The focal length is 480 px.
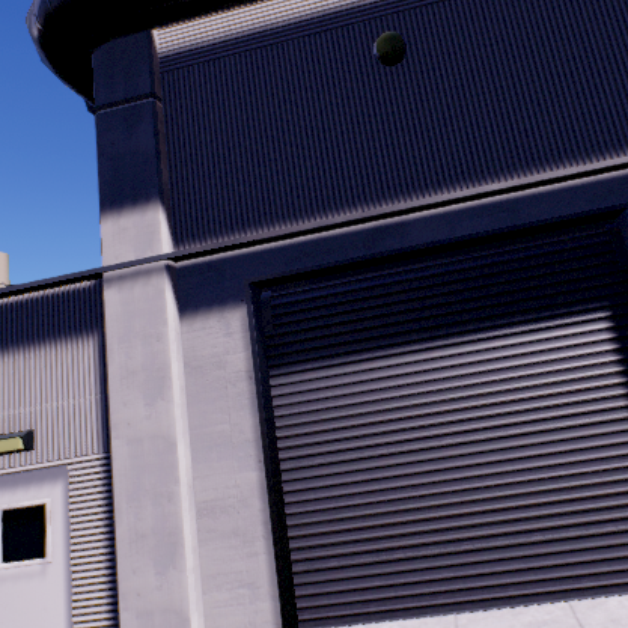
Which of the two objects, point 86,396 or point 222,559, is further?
point 86,396

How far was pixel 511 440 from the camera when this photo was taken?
583cm

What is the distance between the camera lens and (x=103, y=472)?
6.93 m

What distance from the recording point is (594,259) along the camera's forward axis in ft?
19.0

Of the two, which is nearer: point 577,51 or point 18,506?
point 577,51

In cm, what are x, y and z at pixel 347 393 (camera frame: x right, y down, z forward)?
(47, 104, 645)

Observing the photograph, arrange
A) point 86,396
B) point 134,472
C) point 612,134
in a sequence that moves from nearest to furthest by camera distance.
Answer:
point 612,134 → point 134,472 → point 86,396

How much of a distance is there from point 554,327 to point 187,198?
536cm

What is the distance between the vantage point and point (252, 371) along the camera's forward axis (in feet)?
21.5

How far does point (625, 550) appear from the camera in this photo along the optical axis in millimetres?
5349

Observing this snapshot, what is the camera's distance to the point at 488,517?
5.80 meters

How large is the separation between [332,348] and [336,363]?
21cm

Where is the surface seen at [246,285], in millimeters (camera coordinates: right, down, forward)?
(-877, -404, 6665)

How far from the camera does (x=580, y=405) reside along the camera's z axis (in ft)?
18.5

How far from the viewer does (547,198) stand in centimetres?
575

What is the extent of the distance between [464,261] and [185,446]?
4.35 meters

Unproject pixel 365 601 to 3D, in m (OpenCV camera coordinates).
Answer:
(0.66, 3.49, 6.09)

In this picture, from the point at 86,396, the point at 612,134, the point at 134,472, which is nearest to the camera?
the point at 612,134

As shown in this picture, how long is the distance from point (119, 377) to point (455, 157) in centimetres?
533

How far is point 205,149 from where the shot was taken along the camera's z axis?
716cm

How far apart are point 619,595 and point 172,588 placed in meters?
5.22

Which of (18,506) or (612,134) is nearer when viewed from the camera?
(612,134)

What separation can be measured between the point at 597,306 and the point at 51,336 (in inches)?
294
